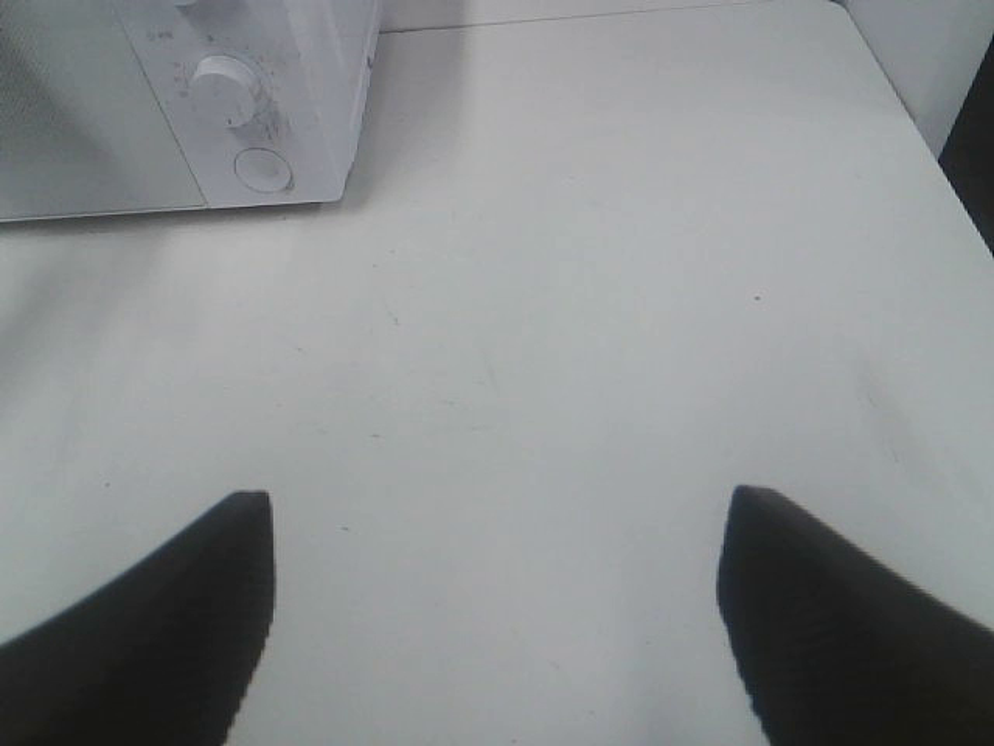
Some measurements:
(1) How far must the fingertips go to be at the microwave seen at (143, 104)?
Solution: 17.3 inches
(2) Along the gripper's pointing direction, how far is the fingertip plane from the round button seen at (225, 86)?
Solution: 14.2 inches
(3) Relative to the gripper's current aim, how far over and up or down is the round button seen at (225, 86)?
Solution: left by 5.7 inches, then up by 2.0 inches
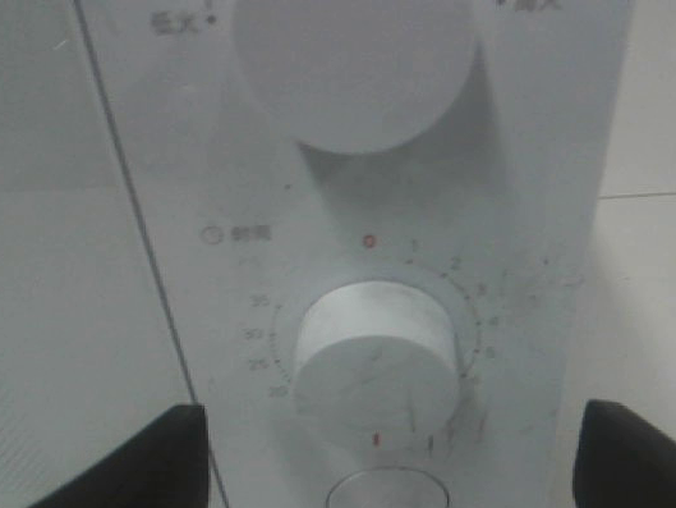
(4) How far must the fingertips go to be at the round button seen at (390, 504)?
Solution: 2.9 inches
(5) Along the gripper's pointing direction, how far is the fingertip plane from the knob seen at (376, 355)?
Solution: 0.6 inches
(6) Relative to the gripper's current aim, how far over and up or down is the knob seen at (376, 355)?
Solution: left by 0.1 inches, then up by 0.5 inches
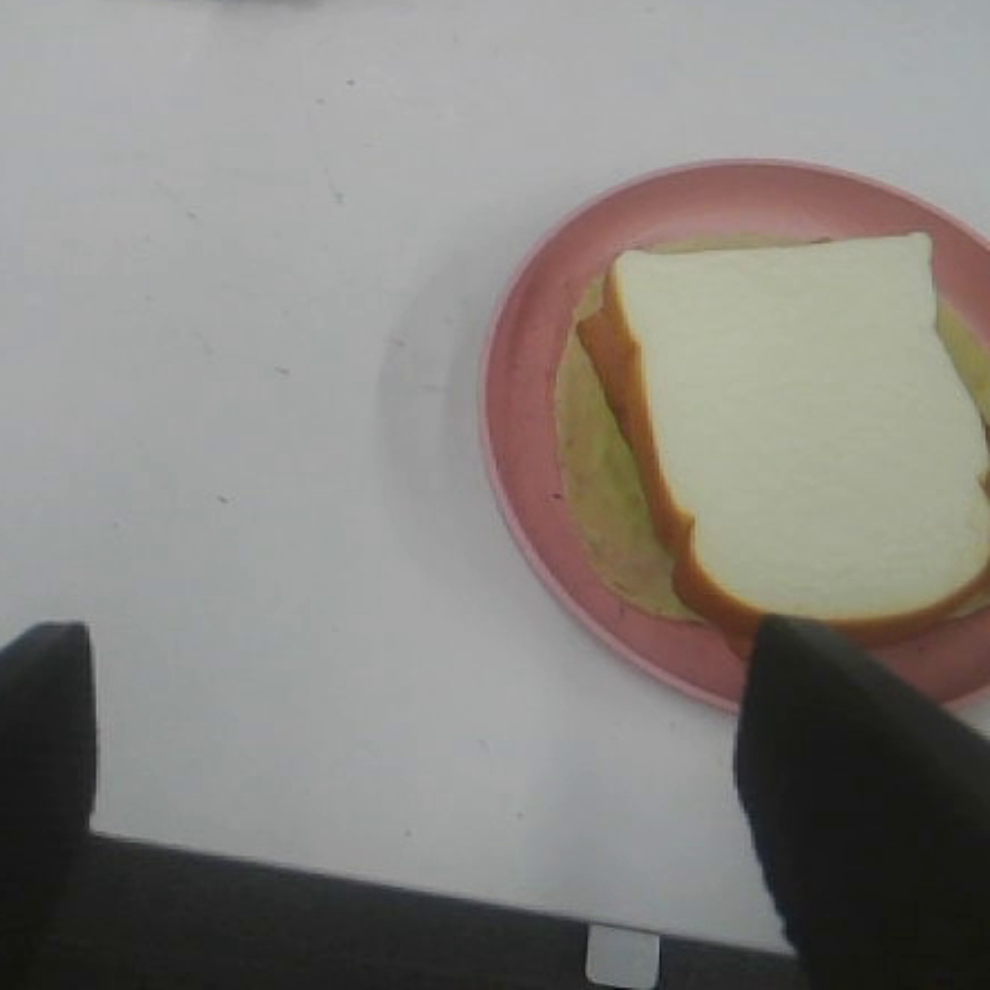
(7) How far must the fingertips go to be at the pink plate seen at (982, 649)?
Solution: 11.1 inches
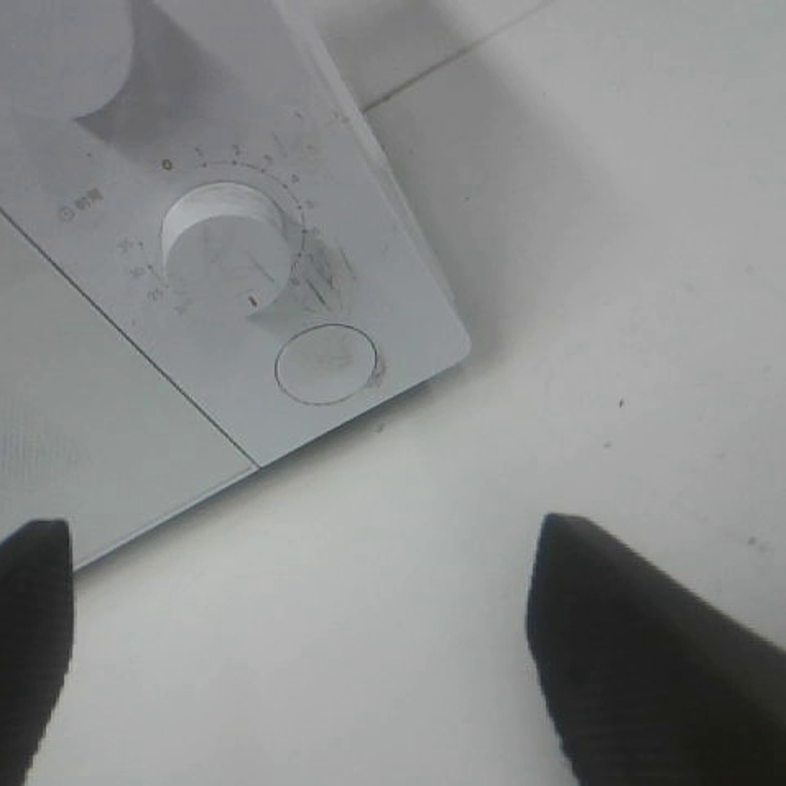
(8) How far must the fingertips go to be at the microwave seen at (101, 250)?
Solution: 5.9 inches
